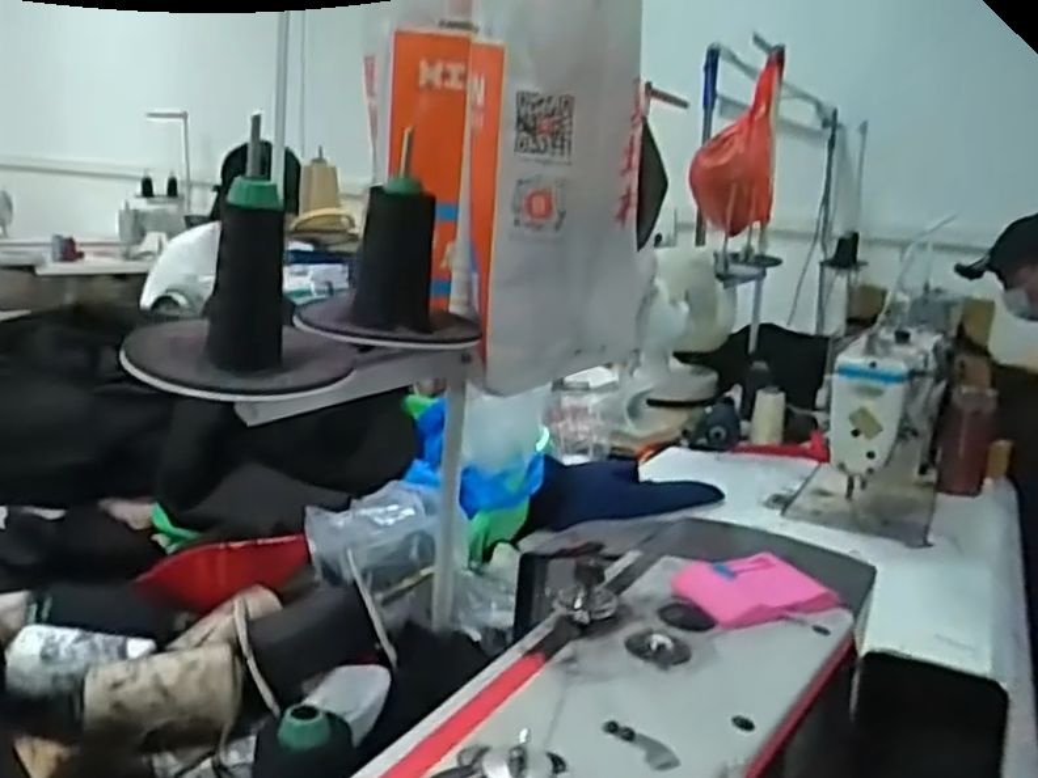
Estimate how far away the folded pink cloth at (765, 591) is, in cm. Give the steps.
Opposite edges: (671, 580), (838, 604)
Physical size ~ 8.2 cm
Size in the image = sqrt((838 - 671)**2 + (604 - 580)**2) = 169 px
Focal length ~ 920 px
Distance from the camera = focal length * physical size / size in the image = 920 * 8.2 / 169 = 44.6 cm
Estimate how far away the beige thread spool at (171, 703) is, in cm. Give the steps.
Opposite edges: (82, 708), (241, 690)
Physical size ~ 11.5 cm
Size in the image = sqrt((241 - 82)**2 + (708 - 690)**2) = 160 px
Distance from the camera = focal length * physical size / size in the image = 920 * 11.5 / 160 = 66.1 cm
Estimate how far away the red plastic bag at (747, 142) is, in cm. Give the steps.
Opposite edges: (776, 46), (760, 225)
Physical size ~ 33.1 cm
Size in the image = sqrt((776 - 760)**2 + (225 - 46)**2) = 180 px
Distance from the camera = focal length * physical size / size in the image = 920 * 33.1 / 180 = 169.2 cm
